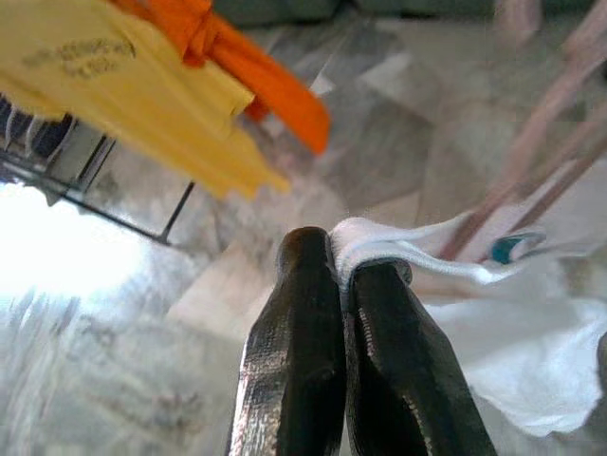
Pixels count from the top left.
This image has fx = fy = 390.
(1) Estimate the camera's range to the spot at [201, 273]. Roughly is fine.
Solution: Maybe 1179 millimetres.
(2) Next, the distance between the spot at [420, 173] and the spot at [387, 170]. Roughly is fine.
Solution: Roughly 86 millimetres.
(3) Between the white cloth located at [379, 250] and the spot at [444, 101], which is nearer the lens?
Solution: Should be the white cloth located at [379, 250].
(4) Need depth of the spot at [420, 173] from the camera. Roughly is fine.
Solution: It's 956 millimetres away.
